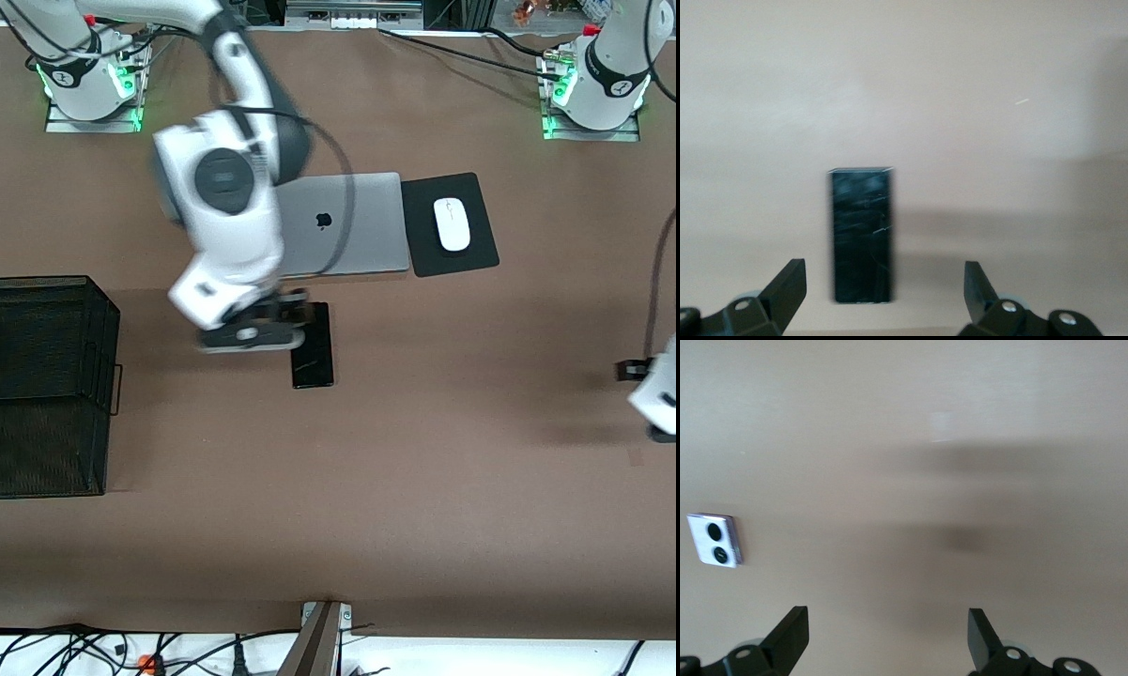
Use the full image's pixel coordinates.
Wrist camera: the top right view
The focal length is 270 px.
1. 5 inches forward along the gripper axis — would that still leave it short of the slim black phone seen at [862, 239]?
Yes.
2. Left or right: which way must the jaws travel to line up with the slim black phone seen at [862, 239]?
Left.
